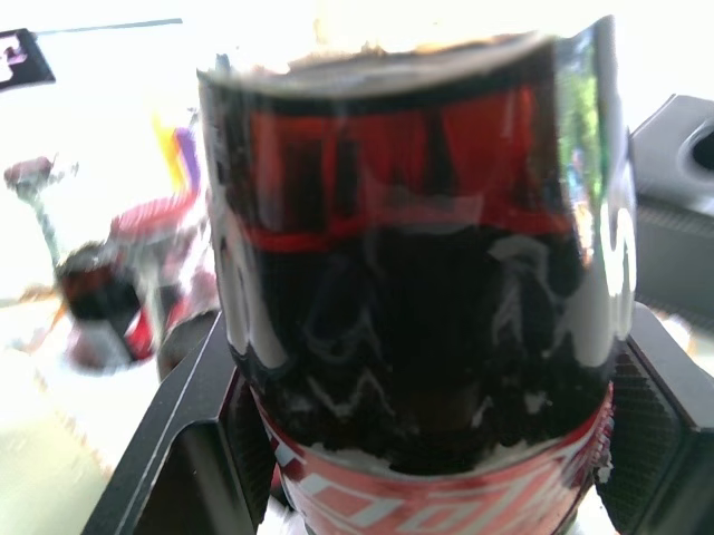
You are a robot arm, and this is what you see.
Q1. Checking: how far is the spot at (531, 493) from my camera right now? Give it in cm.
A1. 5.8

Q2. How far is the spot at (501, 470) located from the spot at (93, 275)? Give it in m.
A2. 0.209

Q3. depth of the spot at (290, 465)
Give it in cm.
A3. 6.1

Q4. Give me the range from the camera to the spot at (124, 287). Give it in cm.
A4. 21.4

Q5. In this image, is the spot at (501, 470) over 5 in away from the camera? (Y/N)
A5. N

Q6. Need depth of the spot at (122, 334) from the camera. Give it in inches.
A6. 8.4

